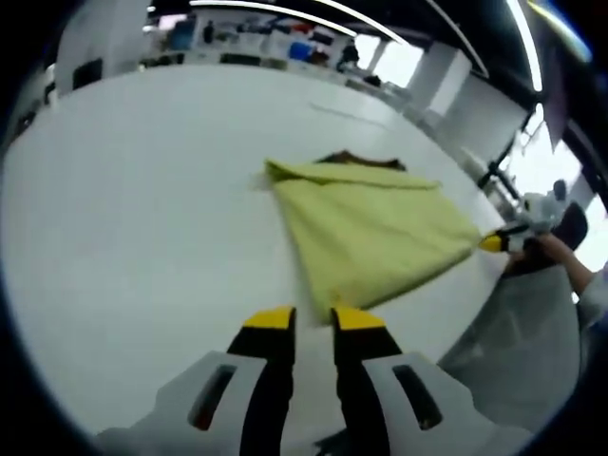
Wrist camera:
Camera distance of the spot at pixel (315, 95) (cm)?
60.1 centimetres

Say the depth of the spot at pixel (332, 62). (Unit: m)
2.049 metres

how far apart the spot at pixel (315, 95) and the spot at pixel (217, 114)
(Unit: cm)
42.7 centimetres

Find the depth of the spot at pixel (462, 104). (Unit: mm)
3144 millimetres

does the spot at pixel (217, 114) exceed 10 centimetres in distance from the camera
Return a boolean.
True

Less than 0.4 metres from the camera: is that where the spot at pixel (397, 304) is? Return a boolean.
True

